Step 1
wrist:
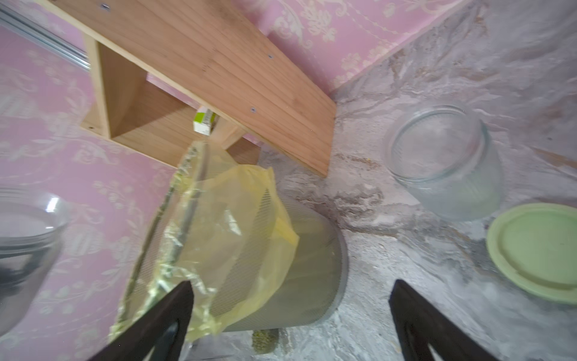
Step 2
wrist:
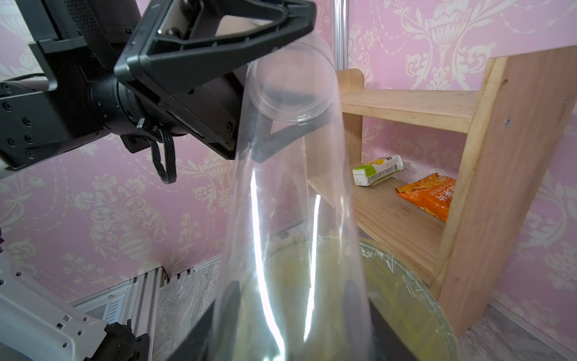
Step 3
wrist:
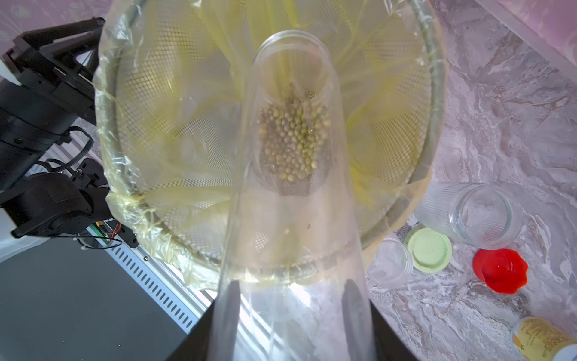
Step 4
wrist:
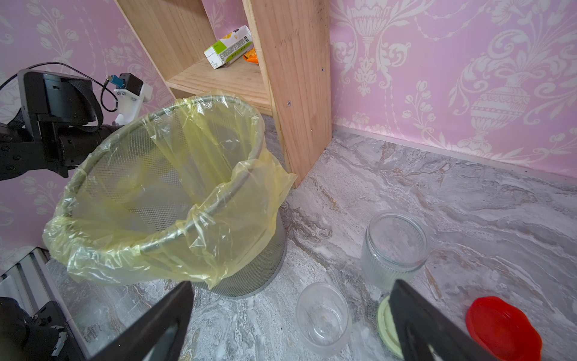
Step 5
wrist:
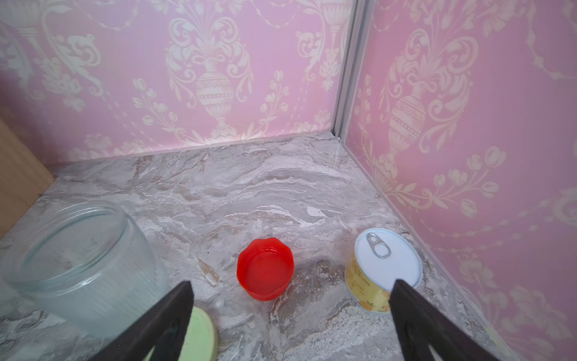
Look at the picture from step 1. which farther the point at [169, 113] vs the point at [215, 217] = point at [169, 113]
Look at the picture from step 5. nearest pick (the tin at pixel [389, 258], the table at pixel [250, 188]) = tin
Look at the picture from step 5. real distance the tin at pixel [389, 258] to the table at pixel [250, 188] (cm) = 26.6
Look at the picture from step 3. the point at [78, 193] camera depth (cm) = 33.6
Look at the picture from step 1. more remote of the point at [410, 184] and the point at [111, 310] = point at [111, 310]
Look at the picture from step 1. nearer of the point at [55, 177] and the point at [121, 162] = point at [55, 177]
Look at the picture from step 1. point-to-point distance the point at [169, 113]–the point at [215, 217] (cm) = 58.7
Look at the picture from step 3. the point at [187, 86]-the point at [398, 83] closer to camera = point at [398, 83]
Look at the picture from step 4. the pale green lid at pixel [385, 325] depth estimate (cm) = 31.4
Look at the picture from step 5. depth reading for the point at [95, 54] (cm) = 37.5
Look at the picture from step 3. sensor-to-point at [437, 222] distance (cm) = 30.0
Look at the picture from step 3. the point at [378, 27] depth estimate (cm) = 15.6
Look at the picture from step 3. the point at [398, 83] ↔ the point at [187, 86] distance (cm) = 19.5
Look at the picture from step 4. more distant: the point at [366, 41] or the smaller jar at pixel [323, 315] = point at [366, 41]
